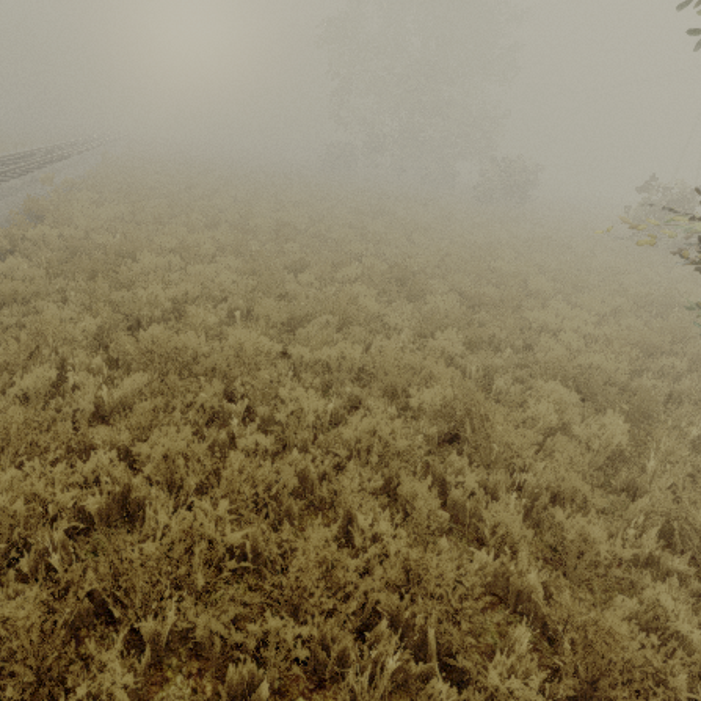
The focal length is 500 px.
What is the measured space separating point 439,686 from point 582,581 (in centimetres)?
198

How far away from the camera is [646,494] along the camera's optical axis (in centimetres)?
542

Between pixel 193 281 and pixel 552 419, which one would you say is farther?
pixel 193 281

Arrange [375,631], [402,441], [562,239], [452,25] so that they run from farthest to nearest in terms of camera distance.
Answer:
[452,25] > [562,239] > [402,441] > [375,631]

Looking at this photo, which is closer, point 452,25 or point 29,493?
point 29,493

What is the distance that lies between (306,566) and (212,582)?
0.78 m

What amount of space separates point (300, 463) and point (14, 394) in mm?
3364

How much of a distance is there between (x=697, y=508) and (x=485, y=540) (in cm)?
204

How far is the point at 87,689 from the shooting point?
8.50ft

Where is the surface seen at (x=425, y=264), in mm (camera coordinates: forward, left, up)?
(12612, -1781, 2142)

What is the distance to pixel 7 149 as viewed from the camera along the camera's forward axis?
28.1 meters

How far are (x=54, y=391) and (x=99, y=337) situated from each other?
1.59 m

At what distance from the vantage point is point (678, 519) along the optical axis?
16.6 ft

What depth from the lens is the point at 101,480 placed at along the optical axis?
4.02m

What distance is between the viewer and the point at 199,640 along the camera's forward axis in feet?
9.89

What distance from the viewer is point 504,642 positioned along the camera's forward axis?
362 cm

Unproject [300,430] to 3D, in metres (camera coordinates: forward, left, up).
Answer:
(5.42, 0.57, -0.86)

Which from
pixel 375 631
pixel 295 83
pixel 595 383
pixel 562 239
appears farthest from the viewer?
pixel 295 83

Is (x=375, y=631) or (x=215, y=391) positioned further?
(x=215, y=391)

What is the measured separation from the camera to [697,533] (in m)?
5.01
